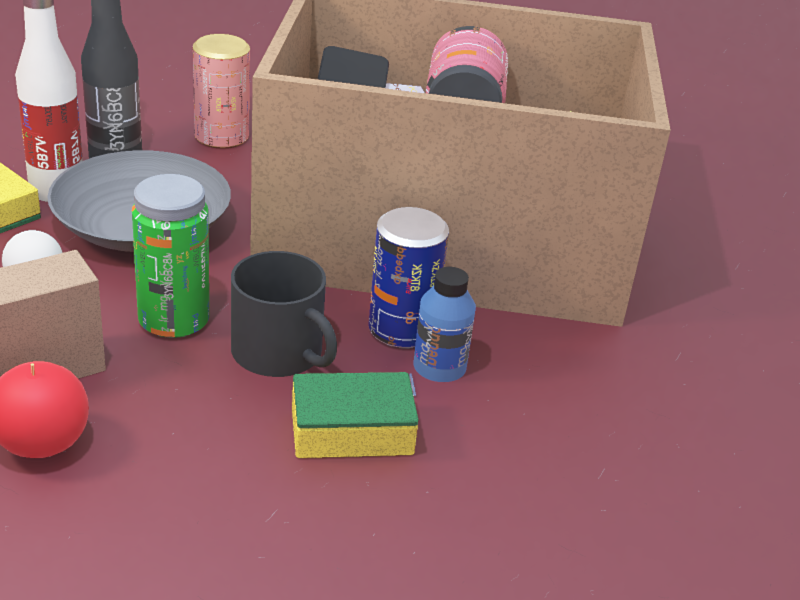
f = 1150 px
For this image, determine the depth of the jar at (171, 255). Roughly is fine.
Roughly 40 in.
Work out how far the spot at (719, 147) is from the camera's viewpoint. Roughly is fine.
Roughly 59 in.
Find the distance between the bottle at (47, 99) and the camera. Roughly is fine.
Roughly 47 in.
